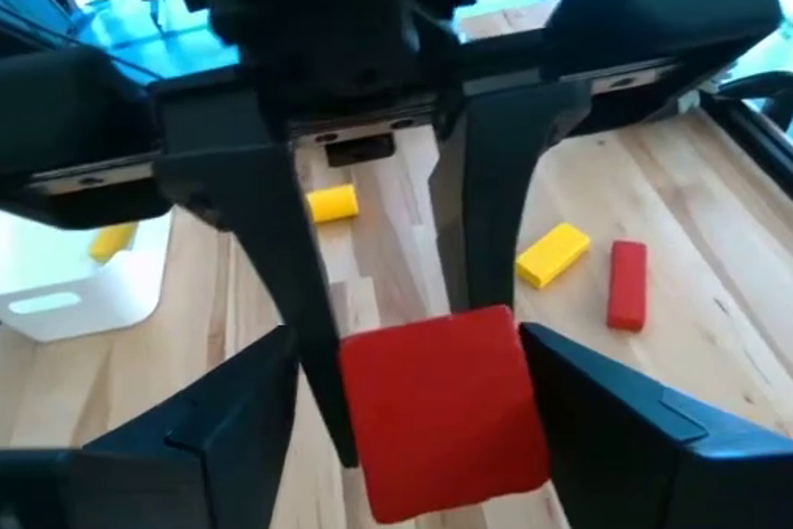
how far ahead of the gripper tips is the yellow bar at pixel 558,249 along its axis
29.7 centimetres.
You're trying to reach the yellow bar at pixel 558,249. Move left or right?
Right.
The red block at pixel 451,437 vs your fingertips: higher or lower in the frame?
Lower.
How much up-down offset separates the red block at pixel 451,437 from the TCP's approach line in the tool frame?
0.4 centimetres down.
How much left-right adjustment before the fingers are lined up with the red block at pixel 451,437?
0.5 centimetres right.
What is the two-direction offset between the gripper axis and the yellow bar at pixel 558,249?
14.9 centimetres right, 8.4 centimetres down.
